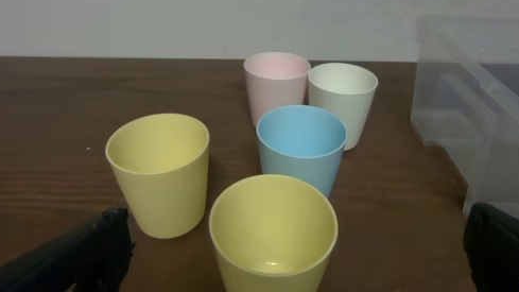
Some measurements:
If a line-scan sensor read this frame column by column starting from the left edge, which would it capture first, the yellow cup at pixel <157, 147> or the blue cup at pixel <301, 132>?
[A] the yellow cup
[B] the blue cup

[A] the yellow cup

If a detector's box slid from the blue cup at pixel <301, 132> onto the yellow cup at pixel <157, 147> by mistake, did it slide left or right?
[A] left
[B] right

[A] left

